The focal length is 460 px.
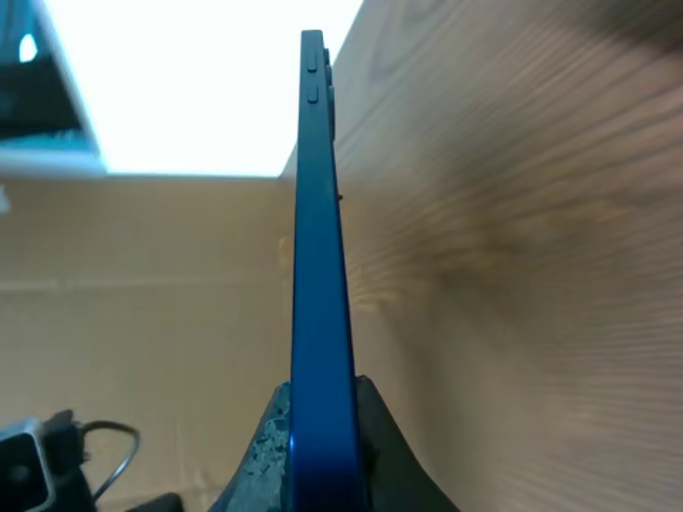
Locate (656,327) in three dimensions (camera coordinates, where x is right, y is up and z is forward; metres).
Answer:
(0.142, -0.033, 0.217)

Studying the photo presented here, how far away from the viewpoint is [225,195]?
3.057 ft

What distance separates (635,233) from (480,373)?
15.5 cm

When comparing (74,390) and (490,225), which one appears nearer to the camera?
(490,225)

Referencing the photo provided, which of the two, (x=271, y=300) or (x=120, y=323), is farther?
(x=271, y=300)

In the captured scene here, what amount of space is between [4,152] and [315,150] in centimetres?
95.9

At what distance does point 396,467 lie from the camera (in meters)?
0.06

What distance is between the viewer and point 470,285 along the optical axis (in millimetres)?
352

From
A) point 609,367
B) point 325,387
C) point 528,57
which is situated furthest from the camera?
point 528,57

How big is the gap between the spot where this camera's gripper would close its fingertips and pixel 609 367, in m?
0.20

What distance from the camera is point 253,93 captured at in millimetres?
675

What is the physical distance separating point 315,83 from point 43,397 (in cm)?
82.6

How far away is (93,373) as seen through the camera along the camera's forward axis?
2.507 ft

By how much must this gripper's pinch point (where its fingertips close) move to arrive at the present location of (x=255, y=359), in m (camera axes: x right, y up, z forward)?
(-0.159, -0.163, 0.781)

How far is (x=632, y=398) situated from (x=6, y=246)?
0.92 m

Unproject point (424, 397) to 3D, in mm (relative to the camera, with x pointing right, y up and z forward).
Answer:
(74, -127, 420)

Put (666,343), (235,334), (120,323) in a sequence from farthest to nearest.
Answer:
(235,334) → (120,323) → (666,343)

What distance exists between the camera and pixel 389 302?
1.612 ft

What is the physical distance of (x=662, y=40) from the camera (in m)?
0.21

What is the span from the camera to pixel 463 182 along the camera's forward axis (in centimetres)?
36.1

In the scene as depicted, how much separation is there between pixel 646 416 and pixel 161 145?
791 mm

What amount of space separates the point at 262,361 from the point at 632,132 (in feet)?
2.50

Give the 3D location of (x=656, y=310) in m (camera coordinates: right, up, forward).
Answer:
(0.142, -0.025, 0.217)

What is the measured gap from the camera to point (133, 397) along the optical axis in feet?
2.55

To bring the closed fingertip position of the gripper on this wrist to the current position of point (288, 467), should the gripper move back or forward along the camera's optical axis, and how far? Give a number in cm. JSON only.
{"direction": "back", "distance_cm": 2.9}

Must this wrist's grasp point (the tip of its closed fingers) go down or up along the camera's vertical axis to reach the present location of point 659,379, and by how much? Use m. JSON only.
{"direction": "down", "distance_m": 0.021}

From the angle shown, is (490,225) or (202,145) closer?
(490,225)
